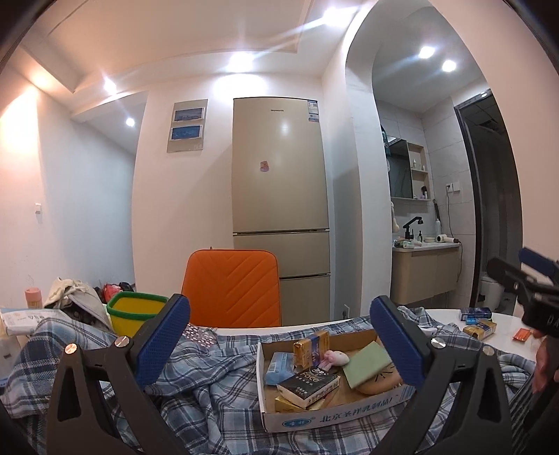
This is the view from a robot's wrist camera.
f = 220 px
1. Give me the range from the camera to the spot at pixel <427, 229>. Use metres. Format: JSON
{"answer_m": 1.81}
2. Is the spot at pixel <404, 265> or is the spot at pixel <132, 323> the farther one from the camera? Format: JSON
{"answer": "spot at pixel <404, 265>"}
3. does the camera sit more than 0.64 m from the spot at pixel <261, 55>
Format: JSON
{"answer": true}
